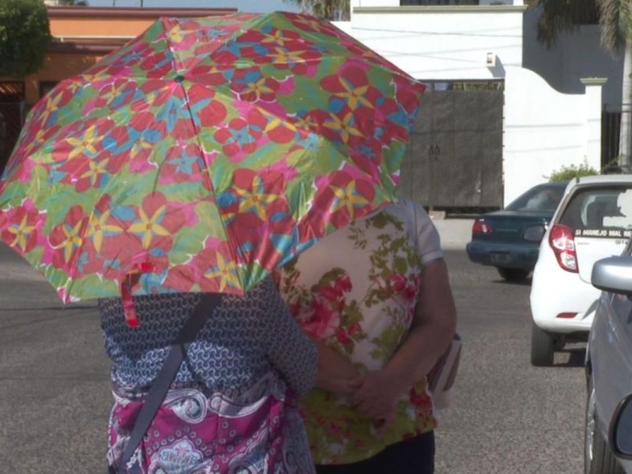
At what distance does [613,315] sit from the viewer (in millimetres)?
5207

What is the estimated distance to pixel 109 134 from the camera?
113 inches

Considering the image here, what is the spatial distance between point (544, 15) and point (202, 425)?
29482 mm

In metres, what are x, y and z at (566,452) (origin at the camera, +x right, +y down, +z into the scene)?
(1.43, 1.23, 7.00)

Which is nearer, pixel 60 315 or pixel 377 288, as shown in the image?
pixel 377 288

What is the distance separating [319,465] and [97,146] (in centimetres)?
105

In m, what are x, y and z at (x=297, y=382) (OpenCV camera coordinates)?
(-0.04, 0.34, 2.86)

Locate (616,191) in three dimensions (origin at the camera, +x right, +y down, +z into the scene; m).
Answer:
(2.45, -0.37, 9.98)

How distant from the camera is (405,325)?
3.25 meters

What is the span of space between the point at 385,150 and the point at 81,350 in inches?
311

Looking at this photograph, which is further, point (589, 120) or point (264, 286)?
point (589, 120)

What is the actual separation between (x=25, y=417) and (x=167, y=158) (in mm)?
5446

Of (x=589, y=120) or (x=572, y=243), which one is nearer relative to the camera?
(x=572, y=243)

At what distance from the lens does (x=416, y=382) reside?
10.7 feet

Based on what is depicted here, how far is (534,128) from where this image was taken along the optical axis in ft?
86.7

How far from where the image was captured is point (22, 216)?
2906 mm

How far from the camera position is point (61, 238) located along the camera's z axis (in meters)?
2.81

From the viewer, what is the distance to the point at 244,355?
8.96 feet

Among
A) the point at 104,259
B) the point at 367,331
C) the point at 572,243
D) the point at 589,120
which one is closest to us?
the point at 104,259

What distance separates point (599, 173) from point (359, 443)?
23.1 m

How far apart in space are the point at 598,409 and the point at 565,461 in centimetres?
165

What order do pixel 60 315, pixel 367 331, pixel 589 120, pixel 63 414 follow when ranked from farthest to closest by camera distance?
pixel 589 120
pixel 60 315
pixel 63 414
pixel 367 331

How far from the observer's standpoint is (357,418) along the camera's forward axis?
3.22 metres
